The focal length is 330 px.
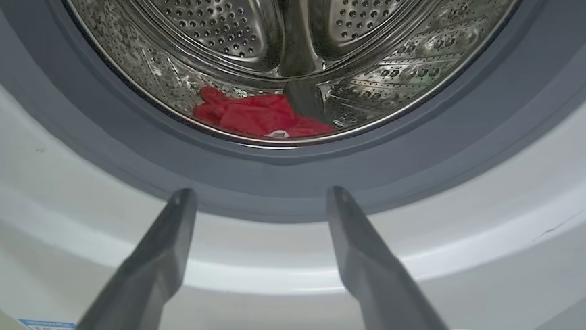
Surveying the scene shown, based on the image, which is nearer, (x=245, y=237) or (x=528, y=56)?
(x=528, y=56)

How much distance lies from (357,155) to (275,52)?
0.363 m

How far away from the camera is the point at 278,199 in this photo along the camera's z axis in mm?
245

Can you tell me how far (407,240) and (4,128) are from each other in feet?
0.986

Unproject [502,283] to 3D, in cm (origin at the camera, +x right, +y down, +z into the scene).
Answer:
(18.2, 10.4, 29.5)

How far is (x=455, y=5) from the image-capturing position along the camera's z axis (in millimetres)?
477

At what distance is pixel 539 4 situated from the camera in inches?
7.88

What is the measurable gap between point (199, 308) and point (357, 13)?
48.7cm

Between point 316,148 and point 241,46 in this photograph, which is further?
point 241,46

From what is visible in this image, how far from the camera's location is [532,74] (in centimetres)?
19.6

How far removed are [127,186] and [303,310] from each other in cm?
20.6

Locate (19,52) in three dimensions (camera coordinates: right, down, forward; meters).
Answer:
(-0.142, -0.059, 0.160)

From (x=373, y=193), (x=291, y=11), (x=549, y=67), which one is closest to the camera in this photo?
(x=549, y=67)

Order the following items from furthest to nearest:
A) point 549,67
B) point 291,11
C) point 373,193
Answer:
point 291,11 > point 373,193 > point 549,67

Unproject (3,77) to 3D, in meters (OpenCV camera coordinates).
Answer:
(-0.157, -0.048, 0.166)

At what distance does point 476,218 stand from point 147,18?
0.523m

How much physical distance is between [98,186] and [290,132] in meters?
0.195

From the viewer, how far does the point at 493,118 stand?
8.27 inches

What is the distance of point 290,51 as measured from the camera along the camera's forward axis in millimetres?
578

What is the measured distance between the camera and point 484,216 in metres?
0.259

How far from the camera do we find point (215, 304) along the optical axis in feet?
1.033

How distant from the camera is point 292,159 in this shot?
0.291m

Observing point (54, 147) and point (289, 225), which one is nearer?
point (54, 147)
